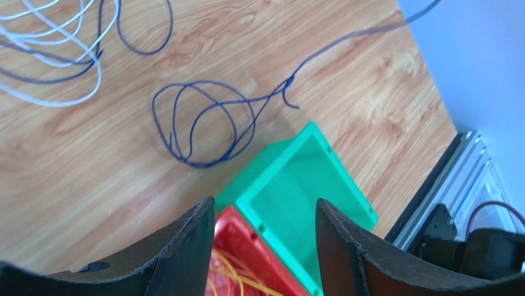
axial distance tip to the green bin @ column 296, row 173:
168 millimeters
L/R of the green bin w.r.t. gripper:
right
